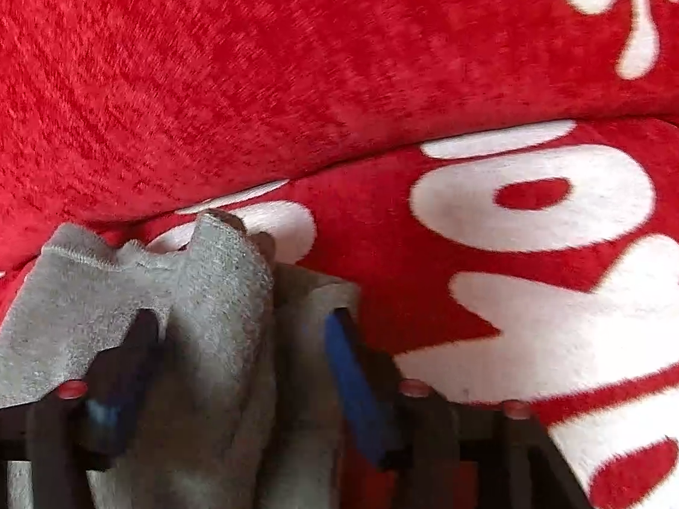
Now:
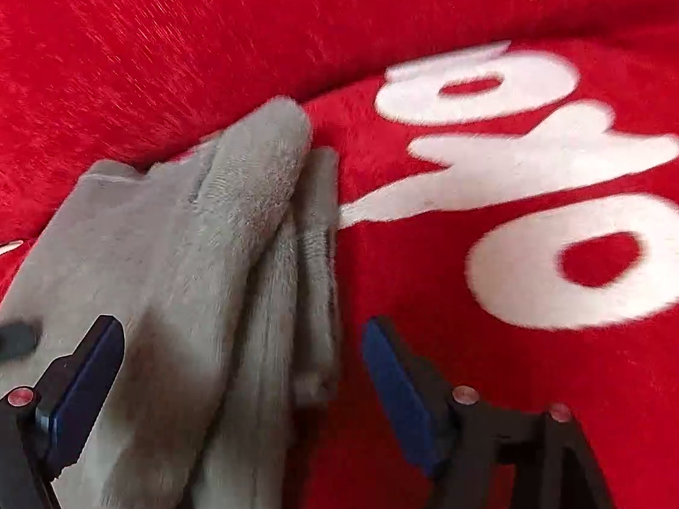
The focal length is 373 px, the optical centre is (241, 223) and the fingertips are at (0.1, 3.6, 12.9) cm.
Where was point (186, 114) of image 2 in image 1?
[167, 188]
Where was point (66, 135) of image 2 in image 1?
[31, 196]
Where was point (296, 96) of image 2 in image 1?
[307, 173]
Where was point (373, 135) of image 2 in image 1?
[404, 254]
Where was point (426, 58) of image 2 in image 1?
[483, 133]
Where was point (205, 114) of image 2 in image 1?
[189, 190]
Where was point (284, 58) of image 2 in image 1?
[296, 133]
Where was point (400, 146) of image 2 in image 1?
[440, 280]
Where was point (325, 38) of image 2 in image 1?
[354, 109]
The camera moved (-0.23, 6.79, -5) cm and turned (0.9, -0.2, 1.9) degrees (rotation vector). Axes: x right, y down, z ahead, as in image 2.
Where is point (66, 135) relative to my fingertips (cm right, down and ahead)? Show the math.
Match in image 1: (31, 196)
Lens distortion: too large to triangulate
Depth by eye ≈ 30.2 cm
Right of the camera ≈ -15.7 cm
Down from the camera ≈ -8.0 cm
Offset = (right, down, depth) − fingertips = (-15.7, -8.0, 30.2) − (0.1, 3.6, 12.9) = (-15.8, -11.6, 17.3) cm
Would the fingertips close on that exact spot? no
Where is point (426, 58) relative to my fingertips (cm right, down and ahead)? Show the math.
Match in image 1: (483, 133)
Lens distortion: too large to triangulate
Depth by eye ≈ 22.3 cm
Right of the camera ≈ 13.3 cm
Down from the camera ≈ -11.9 cm
Offset = (right, down, depth) − fingertips = (13.3, -11.9, 22.3) − (0.1, 3.6, 12.9) = (13.2, -15.5, 9.4) cm
Would the fingertips close on that exact spot? no
